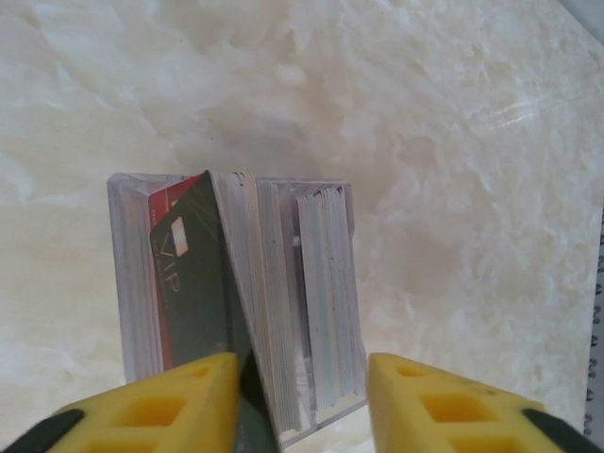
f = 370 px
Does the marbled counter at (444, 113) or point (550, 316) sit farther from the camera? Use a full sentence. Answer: Comparing point (550, 316) and the marbled counter at (444, 113), the more distant object is point (550, 316).
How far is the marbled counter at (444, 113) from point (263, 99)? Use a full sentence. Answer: The real-world distance between the marbled counter at (444, 113) and point (263, 99) is approximately 14.3 cm.
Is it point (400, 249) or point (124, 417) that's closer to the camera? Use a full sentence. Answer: When point (400, 249) and point (124, 417) are compared by distance to the camera, the closer is point (124, 417).
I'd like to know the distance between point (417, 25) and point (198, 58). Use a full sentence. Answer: distance from point (417, 25) to point (198, 58) is roughly 16.6 cm
